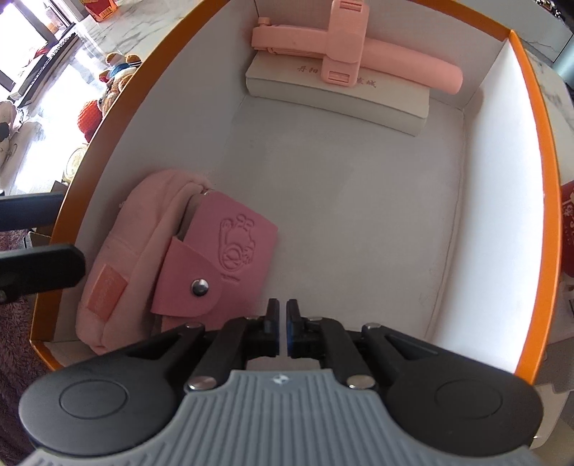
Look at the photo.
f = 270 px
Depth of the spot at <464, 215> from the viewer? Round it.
That's 16 centimetres.

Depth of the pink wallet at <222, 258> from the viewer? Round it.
That's 15 centimetres.

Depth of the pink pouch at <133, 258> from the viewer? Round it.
That's 12 centimetres.

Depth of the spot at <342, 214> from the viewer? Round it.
That's 18 centimetres.

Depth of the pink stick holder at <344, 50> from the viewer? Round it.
That's 17 centimetres.

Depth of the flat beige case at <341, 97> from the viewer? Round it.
That's 19 centimetres.

